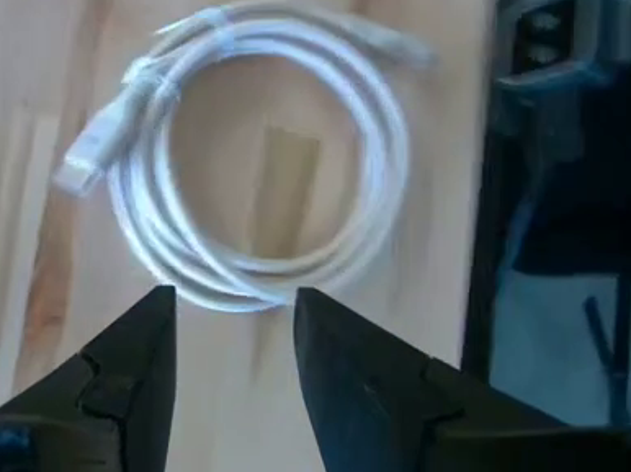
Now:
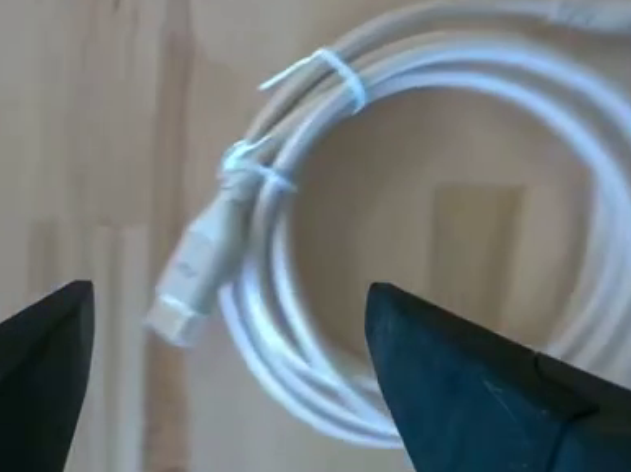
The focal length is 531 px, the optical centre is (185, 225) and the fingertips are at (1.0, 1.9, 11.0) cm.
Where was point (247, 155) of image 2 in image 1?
[148, 67]
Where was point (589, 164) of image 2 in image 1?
[361, 125]
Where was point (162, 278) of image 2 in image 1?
[72, 145]
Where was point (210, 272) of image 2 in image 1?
[112, 142]
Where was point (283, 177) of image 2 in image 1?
[172, 86]
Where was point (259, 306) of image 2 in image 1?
[141, 181]
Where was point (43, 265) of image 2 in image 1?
out of view
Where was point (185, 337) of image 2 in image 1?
[85, 188]
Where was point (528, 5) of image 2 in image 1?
[337, 19]
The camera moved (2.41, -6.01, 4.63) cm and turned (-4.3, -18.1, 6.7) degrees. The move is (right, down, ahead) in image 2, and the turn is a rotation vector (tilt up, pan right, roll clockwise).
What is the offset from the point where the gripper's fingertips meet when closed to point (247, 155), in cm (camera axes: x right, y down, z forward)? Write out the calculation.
Match in image 1: (148, 67)
Lens distortion: small
With the camera's turn undone = (148, 67) rotated by (4.3, 18.1, -6.7) degrees = (298, 14)
Shift in y = 14 − 155 = -141 px
Pixels from centre = 14 − 225 = -211 px
Depth = (focal length × move down − pixels from centre × move ahead) / shift = (531 × (-6.01) − (-211) × 4.63) / (-141) = (-3191.31 − (-976.93)) / (-141) = -2214.38 / (-141) = 15.7 cm
Right of the camera = (x − centre x) × depth / focal length = (247 − 185) × 15.7 / 531 = 1.8 cm
Down from the camera = (y − centre y) × depth / focal length = (155 − 225) × 15.7 / 531 = -2.1 cm
From the fingertips = (right, down, depth) − fingertips = (1.8, -2.1, 15.7) − (1.0, 1.9, 11.0) = (0.8, -4.0, 4.7) cm
Is that point where the fingertips would close? no
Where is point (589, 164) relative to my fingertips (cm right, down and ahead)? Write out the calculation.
Match in image 1: (361, 125)
Lens distortion: small
With the camera's turn undone = (361, 125) rotated by (4.3, 18.1, -6.7) degrees = (564, 26)
Shift in y = 26 − 164 = -138 px
Pixels from centre = 26 − 225 = -199 px
Depth = (focal length × move down − pixels from centre × move ahead) / shift = (531 × (-6.01) − (-199) × 4.63) / (-138) = (-3191.31 − (-921.37)) / (-138) = -2269.94 / (-138) = 16.4 cm
Right of the camera ≈ 12.7 cm
Down from the camera ≈ -1.9 cm
From the fingertips = (right, down, depth) − fingertips = (12.7, -1.9, 16.4) − (1.0, 1.9, 11.0) = (11.7, -3.8, 5.4) cm
Is that point where the fingertips would close? no
